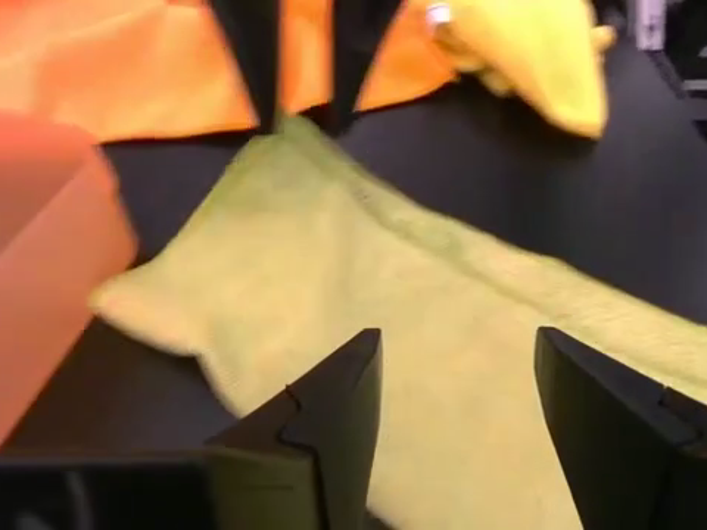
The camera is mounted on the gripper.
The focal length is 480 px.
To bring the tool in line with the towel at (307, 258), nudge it left.
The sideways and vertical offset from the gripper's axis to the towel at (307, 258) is 69 mm to the left and 25 mm down.
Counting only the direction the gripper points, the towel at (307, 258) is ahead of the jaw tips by 143 mm.
